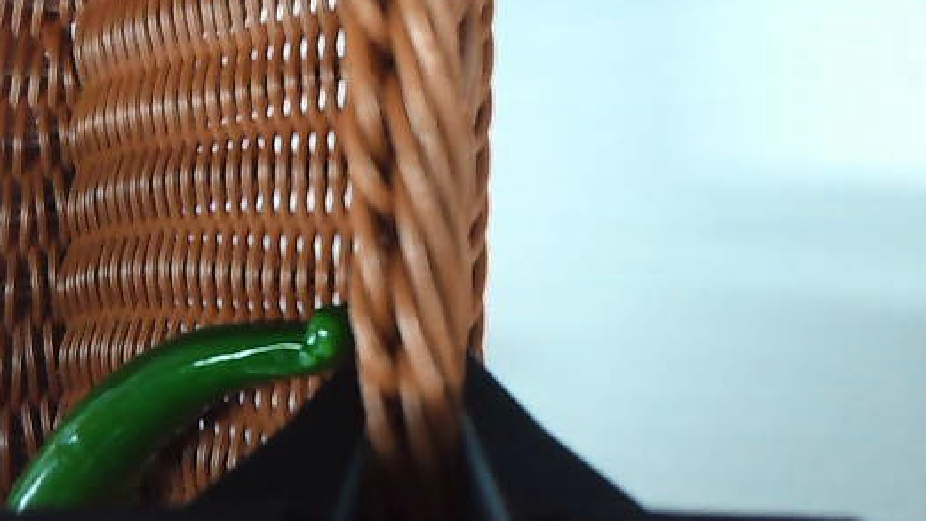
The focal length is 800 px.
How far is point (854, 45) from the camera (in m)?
0.30
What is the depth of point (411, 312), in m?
0.10
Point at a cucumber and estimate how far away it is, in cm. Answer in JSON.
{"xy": [157, 406], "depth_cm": 17.3}
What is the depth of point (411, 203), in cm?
9.8
